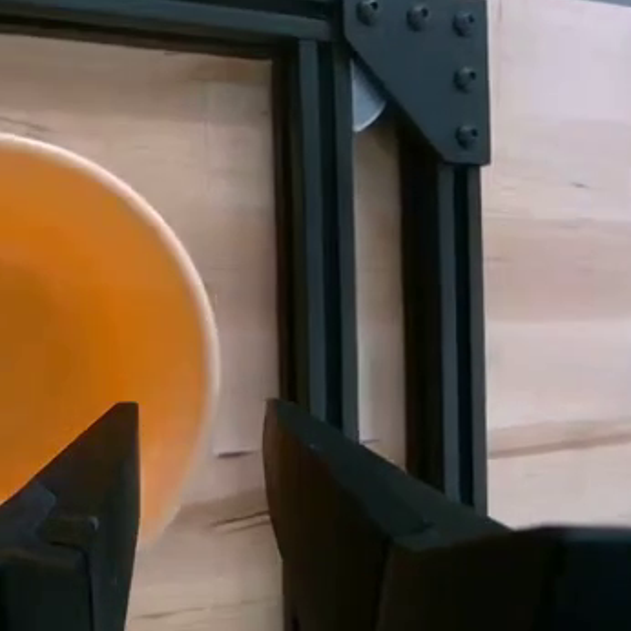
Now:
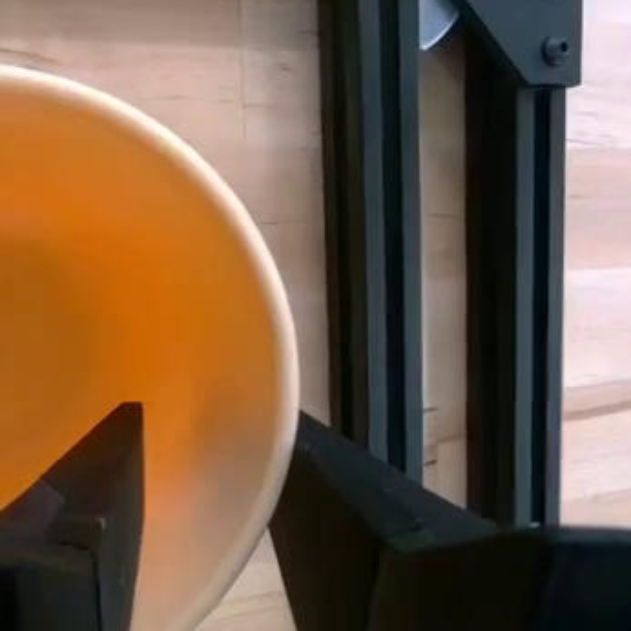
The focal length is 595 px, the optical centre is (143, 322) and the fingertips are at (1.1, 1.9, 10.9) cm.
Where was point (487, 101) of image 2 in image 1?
[418, 175]
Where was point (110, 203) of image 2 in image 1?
[85, 239]
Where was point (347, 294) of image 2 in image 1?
[294, 332]
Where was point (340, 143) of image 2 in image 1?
[288, 203]
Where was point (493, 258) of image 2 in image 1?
[421, 306]
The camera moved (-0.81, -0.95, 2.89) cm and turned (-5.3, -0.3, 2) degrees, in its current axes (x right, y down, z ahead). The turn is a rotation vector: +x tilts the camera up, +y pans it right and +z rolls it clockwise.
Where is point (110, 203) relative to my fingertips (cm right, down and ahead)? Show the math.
In image 1: (85, 239)
Lens distortion: small
Corrected for the turn = (85, 239) rotated by (5.3, 0.3, -2) degrees = (83, 184)
Shift in x = 83 - 110 = -27 px
Pixels from centre = 83 - 143 = -60 px
Depth = (focal length * move right - pixels from centre * move ahead) / shift = (595 * (-0.81) - (-60) * 2.89) / (-27) = (-481.95 - (-173.4)) / (-27) = -308.55 / (-27) = 11.4 cm
Right of the camera = (x - centre x) * depth / focal length = (110 - 143) * 11.4 / 595 = -0.6 cm
Down from the camera = (y - centre y) * depth / focal length = (203 - 322) * 11.4 / 595 = -2.3 cm
From the fingertips = (right, down, depth) - fingertips = (-0.6, -2.3, 11.4) - (1.1, 1.9, 10.9) = (-1.7, -4.2, 0.5) cm
Would closing now pinch that exact spot? no
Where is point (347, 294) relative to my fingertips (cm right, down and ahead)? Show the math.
In image 1: (294, 332)
Lens distortion: small
Corrected for the turn = (294, 332) rotated by (5.3, 0.3, -2) degrees = (297, 271)
Shift in x = 297 - 347 = -50 px
Pixels from centre = 297 - 143 = 154 px
Depth = (focal length * move right - pixels from centre * move ahead) / shift = (595 * (-0.81) - 154 * 2.89) / (-50) = (-481.95 - 445.06) / (-50) = -927.01 / (-50) = 18.5 cm
Right of the camera = (x - centre x) * depth / focal length = (347 - 143) * 18.5 / 595 = 6.3 cm
Down from the camera = (y - centre y) * depth / focal length = (294 - 322) * 18.5 / 595 = -0.9 cm
From the fingertips = (right, down, depth) - fingertips = (6.3, -0.9, 18.5) - (1.1, 1.9, 10.9) = (5.2, -2.8, 7.6) cm
Would closing now pinch that exact spot? no
